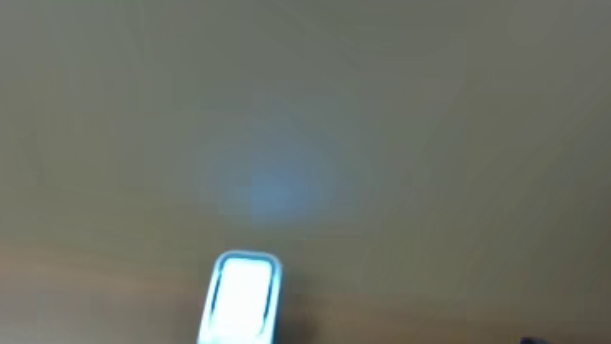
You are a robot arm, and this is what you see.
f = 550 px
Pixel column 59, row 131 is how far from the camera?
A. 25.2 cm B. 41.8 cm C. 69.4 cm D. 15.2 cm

C

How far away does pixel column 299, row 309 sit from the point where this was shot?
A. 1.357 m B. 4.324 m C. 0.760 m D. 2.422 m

C

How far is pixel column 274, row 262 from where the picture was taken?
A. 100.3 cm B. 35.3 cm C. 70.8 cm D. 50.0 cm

C

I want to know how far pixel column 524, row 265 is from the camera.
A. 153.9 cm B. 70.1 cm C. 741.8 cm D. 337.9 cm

B

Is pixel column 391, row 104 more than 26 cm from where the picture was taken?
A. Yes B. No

A

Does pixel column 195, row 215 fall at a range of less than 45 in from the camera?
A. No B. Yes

B

